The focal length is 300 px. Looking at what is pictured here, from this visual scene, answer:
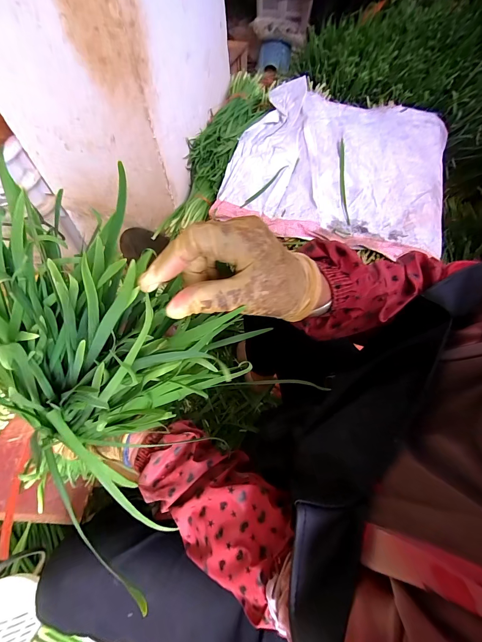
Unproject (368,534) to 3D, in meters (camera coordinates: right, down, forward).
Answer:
(0.083, 0.139, 0.192)

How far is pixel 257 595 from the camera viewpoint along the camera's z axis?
0.25 m

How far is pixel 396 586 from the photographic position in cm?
15.7

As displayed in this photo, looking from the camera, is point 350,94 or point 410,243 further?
point 350,94

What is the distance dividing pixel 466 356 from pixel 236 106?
961 millimetres

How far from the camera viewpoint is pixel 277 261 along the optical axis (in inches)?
8.45

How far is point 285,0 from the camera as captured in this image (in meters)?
1.70

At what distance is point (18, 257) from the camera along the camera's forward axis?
22.9 cm

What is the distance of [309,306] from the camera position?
24.8 cm

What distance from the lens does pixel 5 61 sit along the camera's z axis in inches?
22.26

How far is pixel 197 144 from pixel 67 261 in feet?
2.35

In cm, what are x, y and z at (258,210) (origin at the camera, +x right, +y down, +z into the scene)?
(4.3, -27.3, 73.3)

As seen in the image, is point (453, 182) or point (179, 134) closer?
point (179, 134)

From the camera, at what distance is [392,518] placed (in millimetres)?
185

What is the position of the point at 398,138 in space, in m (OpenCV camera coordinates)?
(0.418, -0.487, 0.787)

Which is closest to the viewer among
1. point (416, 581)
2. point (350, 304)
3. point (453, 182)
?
point (416, 581)

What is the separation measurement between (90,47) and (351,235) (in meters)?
0.62

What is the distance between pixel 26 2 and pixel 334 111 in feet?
2.44

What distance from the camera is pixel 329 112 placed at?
0.87m

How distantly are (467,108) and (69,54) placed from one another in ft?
3.43

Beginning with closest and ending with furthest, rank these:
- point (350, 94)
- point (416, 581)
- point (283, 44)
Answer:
point (416, 581) → point (350, 94) → point (283, 44)

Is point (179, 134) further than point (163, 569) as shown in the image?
Yes

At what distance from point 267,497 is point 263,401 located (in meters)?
0.48
